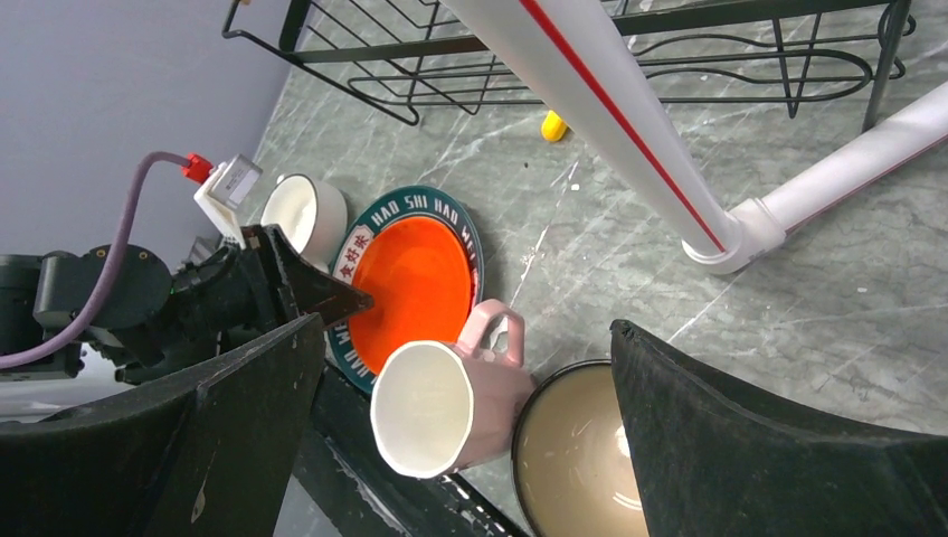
Prompt: How far are the gripper fingertips from the pink mug near (447, 414)?
Response: 20.0 cm.

Prompt: how far is the hand from the tan-inside bowl near (570, 460) at the finger tips
Response: 21.0 cm.

